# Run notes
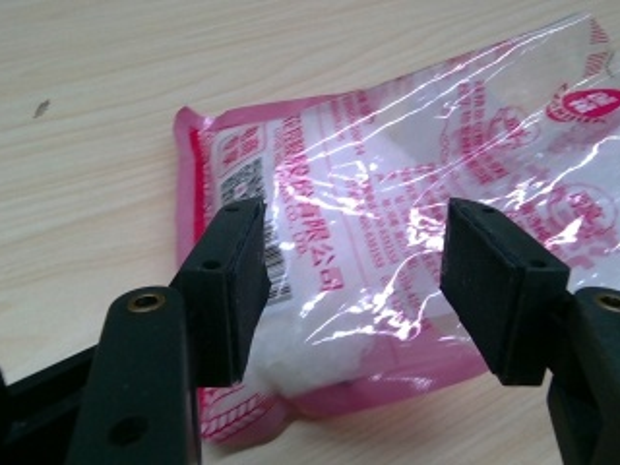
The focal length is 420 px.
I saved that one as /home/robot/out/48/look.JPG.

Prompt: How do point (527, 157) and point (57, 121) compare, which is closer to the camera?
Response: Point (527, 157).

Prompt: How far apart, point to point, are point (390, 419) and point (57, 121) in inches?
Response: About 8.9 in.

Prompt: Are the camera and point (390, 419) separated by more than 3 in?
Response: Yes.

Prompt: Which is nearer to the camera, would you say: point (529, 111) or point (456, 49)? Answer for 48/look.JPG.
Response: Point (529, 111).

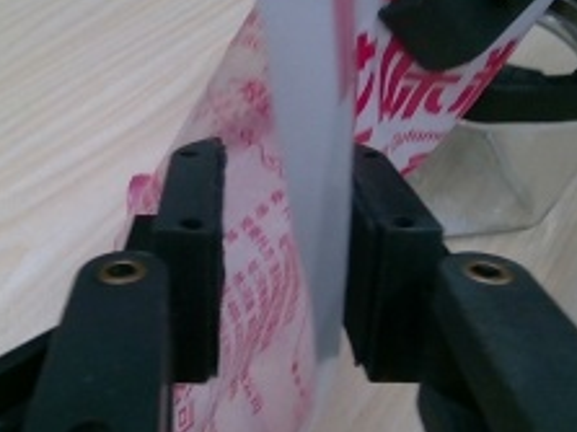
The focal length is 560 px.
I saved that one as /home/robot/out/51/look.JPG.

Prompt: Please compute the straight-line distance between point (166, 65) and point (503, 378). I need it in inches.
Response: About 10.3 in.

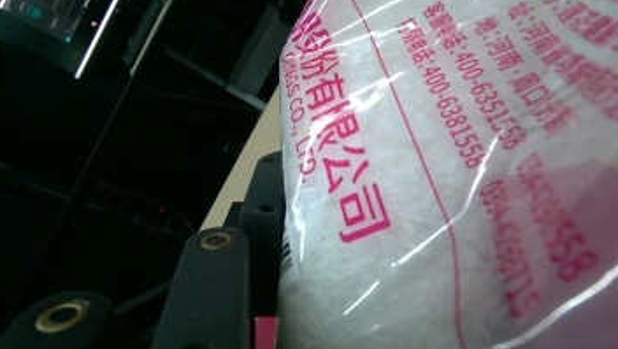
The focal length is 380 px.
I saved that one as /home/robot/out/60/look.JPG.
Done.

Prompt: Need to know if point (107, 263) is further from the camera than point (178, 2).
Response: Yes.

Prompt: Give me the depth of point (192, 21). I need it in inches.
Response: About 60.3 in.

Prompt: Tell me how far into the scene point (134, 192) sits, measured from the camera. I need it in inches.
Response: About 71.3 in.

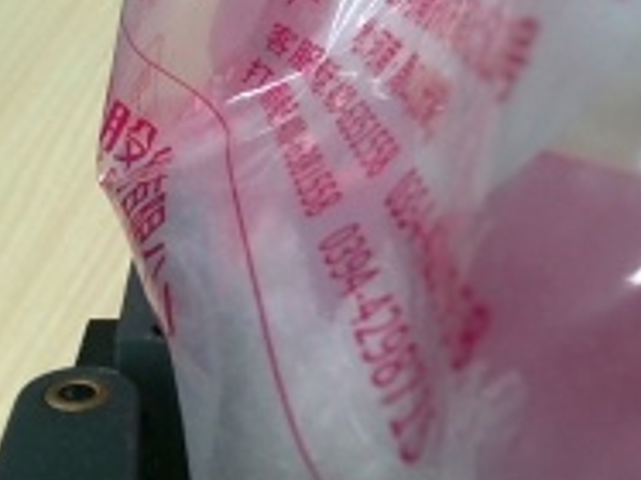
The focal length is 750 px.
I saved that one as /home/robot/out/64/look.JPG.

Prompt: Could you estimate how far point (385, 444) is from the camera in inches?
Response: About 3.0 in.

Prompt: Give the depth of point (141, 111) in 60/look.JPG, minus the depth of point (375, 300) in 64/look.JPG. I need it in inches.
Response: 57.8 in.

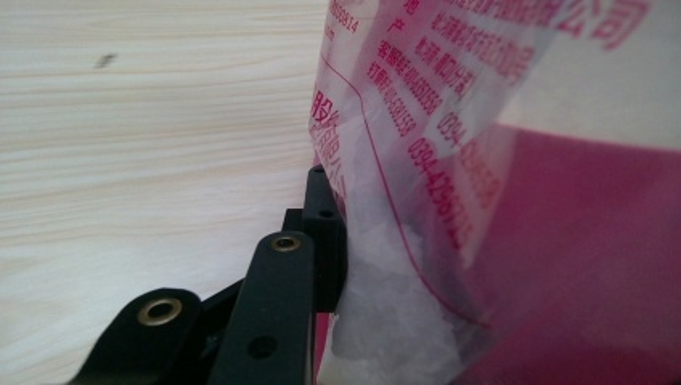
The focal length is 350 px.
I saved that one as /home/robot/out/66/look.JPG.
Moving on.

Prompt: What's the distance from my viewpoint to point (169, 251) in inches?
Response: About 5.5 in.

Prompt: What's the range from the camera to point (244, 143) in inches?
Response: About 7.1 in.

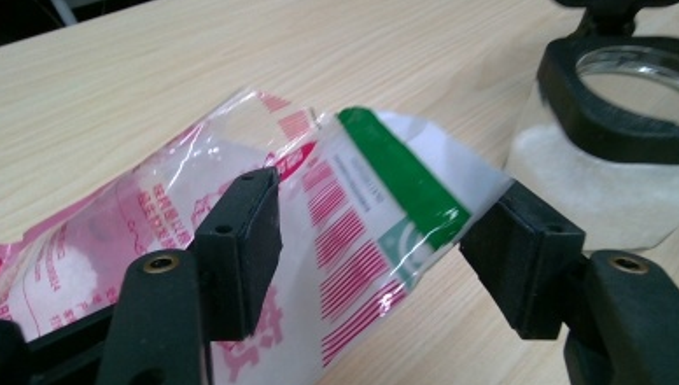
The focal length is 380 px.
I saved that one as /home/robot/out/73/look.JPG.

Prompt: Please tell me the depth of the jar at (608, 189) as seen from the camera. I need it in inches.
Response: About 6.4 in.

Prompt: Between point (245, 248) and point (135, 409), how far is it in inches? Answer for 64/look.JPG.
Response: About 1.1 in.

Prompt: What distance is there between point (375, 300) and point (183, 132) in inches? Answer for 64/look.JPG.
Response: About 2.4 in.

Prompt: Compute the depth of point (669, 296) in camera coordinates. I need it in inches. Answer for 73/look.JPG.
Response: About 2.3 in.

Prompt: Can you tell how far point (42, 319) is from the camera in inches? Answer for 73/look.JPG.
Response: About 6.9 in.

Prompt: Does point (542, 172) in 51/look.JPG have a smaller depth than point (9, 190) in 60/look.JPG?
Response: Yes.

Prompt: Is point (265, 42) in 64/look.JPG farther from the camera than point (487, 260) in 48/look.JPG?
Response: Yes.

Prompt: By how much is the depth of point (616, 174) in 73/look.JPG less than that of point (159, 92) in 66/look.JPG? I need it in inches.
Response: 1.5 in.

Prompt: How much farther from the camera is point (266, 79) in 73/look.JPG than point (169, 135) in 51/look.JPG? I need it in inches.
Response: 2.5 in.

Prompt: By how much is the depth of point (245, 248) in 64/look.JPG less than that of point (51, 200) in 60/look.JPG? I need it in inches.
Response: 51.8 in.

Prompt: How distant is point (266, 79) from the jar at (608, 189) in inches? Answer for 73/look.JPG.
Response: About 10.0 in.

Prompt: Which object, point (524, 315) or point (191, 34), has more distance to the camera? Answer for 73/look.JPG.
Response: Point (191, 34).

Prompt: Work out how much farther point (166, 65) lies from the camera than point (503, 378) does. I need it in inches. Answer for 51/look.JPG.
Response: About 9.0 in.

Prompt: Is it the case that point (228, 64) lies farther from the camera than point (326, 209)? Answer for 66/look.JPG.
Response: Yes.

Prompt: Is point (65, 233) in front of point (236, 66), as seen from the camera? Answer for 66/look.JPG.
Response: Yes.

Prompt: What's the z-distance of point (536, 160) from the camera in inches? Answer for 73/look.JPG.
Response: About 7.3 in.

